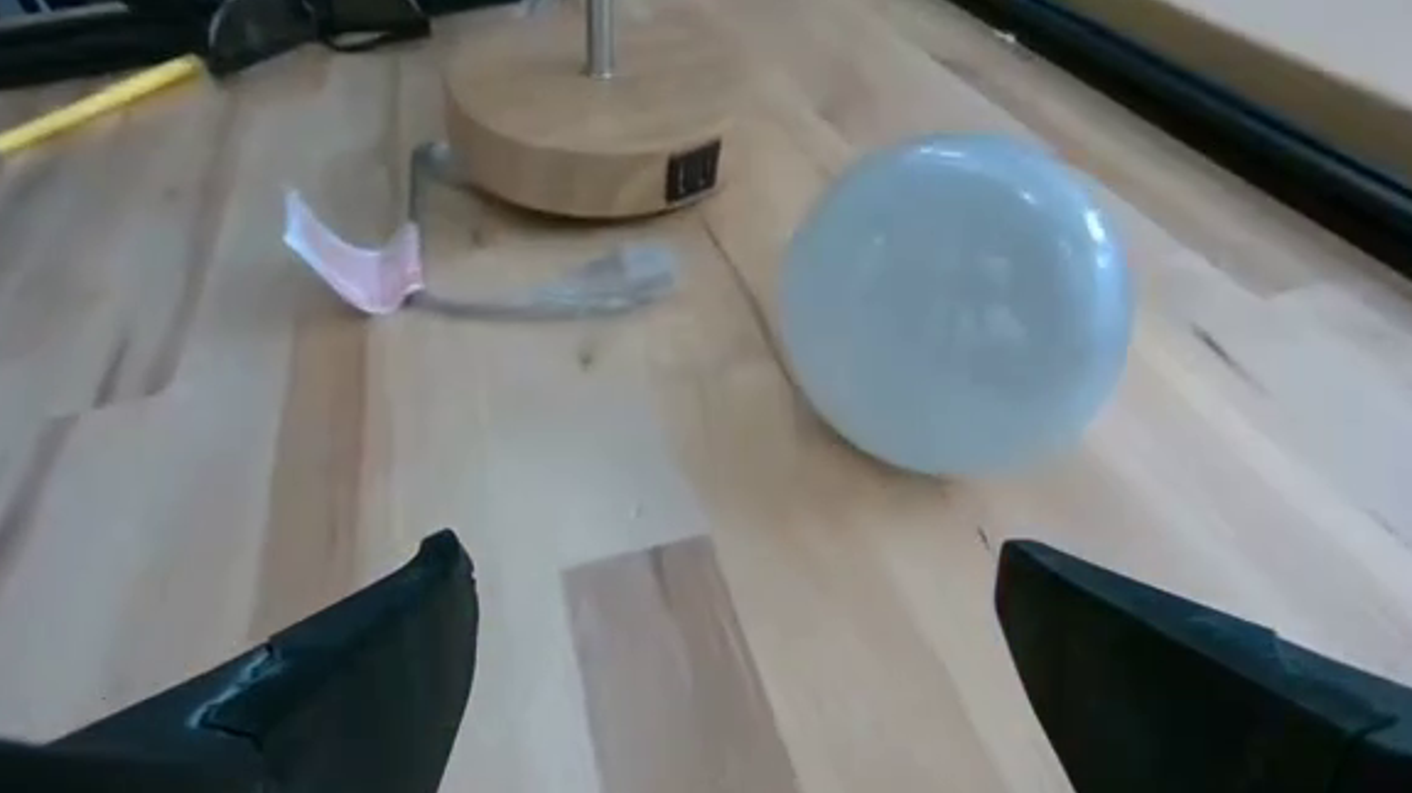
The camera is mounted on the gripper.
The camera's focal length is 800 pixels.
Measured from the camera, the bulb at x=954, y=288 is 0.20 m away.
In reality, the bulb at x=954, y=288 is 0.09 m wide.
